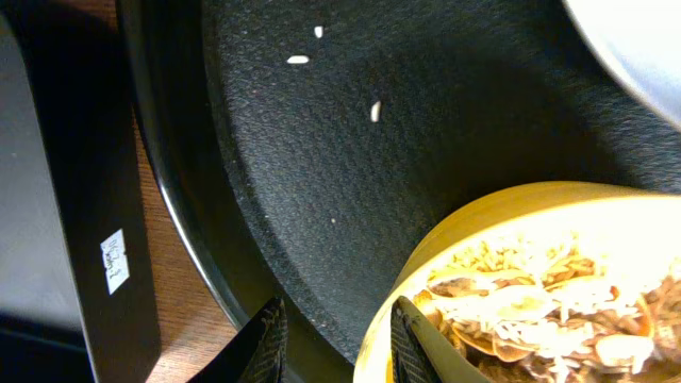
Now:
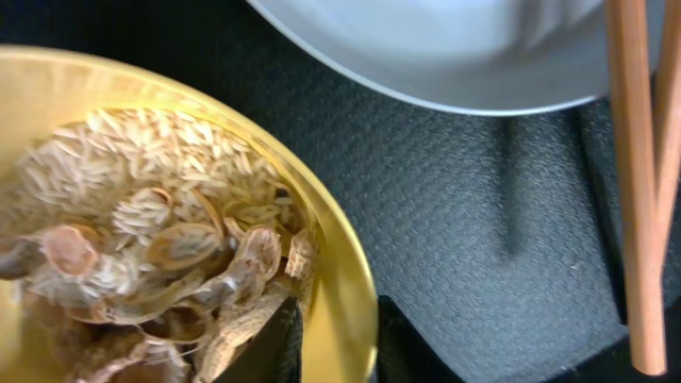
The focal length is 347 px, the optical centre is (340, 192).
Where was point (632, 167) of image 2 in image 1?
out of view
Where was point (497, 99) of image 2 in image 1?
out of view
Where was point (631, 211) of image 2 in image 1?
out of view
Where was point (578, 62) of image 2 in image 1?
out of view
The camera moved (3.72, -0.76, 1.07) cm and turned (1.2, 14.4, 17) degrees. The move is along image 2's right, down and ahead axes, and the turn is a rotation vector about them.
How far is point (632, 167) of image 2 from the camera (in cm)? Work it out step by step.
Match in image 1: out of view, so can't triangulate
Depth ~ 9.3 cm
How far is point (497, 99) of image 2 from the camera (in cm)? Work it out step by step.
Match in image 1: out of view, so can't triangulate
Depth ~ 9.7 cm
